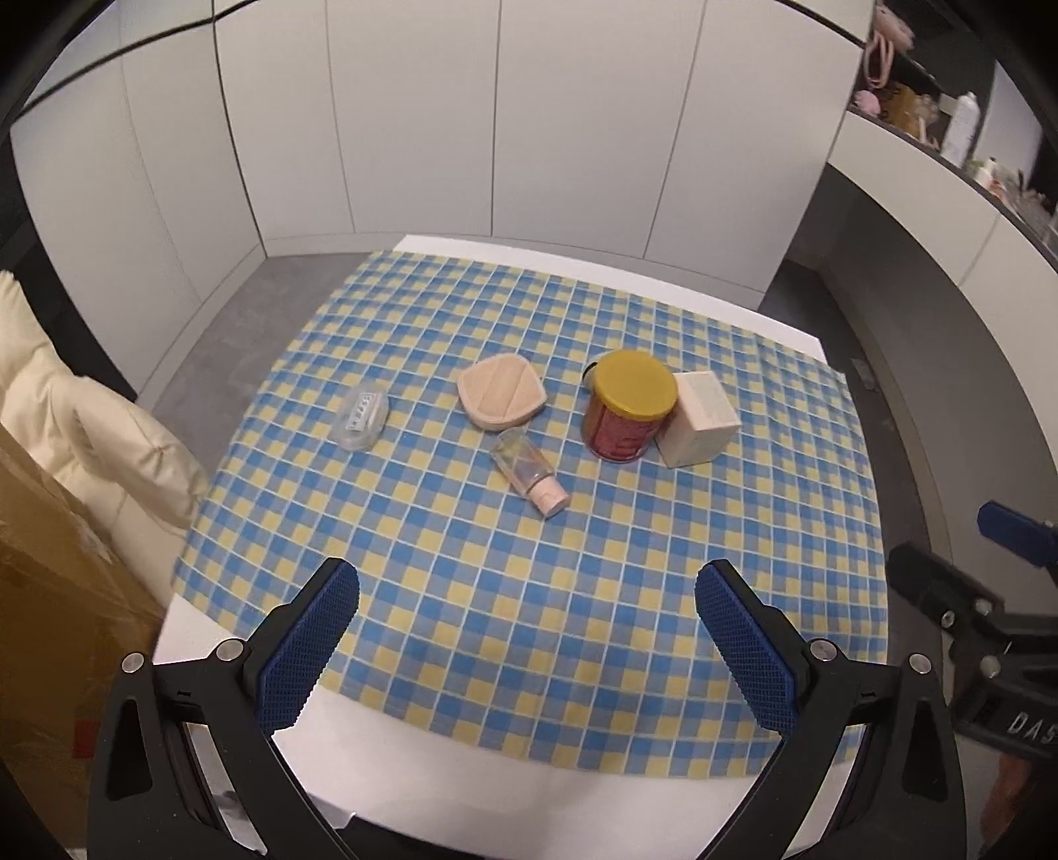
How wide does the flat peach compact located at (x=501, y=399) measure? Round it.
The flat peach compact located at (x=501, y=399) measures 6 cm across.
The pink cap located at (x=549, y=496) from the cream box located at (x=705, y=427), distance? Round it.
The pink cap located at (x=549, y=496) and the cream box located at (x=705, y=427) sit about 11 cm from each other.
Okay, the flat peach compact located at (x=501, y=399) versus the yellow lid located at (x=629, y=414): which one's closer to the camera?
Depth-wise, of the flat peach compact located at (x=501, y=399) and the yellow lid located at (x=629, y=414), the nearer is the yellow lid.
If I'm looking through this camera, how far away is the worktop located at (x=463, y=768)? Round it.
Measured from the camera, the worktop located at (x=463, y=768) is 18 cm away.
